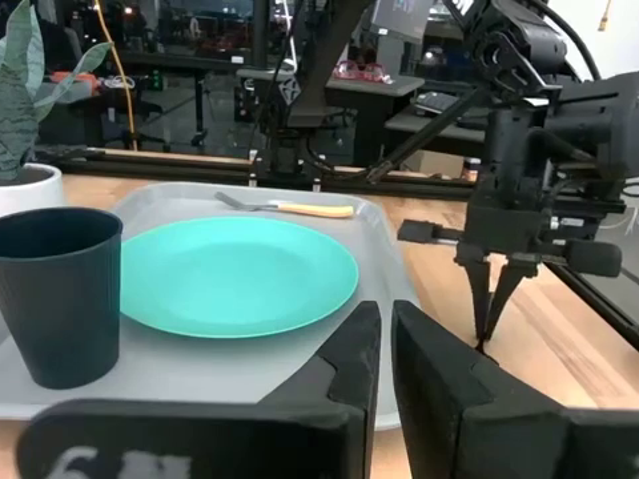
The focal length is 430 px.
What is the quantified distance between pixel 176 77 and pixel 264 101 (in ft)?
9.514

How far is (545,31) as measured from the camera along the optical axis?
0.363 m

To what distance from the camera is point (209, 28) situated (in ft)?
10.441

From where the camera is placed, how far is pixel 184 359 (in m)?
0.339

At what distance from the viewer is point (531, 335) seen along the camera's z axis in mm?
409

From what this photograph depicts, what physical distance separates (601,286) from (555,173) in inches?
9.60

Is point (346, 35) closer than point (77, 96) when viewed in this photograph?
Yes

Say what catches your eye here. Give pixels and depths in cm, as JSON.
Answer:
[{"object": "tan-handled fork", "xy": [286, 206], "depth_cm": 65.2}]

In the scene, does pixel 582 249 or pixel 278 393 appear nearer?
pixel 278 393

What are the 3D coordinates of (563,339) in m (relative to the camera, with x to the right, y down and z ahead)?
(0.240, 0.098, 0.406)

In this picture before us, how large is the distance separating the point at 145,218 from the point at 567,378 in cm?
52.1

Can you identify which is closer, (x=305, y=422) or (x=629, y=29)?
(x=305, y=422)

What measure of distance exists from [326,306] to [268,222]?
0.192 m

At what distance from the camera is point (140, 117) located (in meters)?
3.242

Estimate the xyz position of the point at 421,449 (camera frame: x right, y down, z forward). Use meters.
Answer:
(0.018, 0.038, 0.076)

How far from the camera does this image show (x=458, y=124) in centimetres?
108.9

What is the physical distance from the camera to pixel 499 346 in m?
0.389

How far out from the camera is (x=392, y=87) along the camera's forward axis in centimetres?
112.5
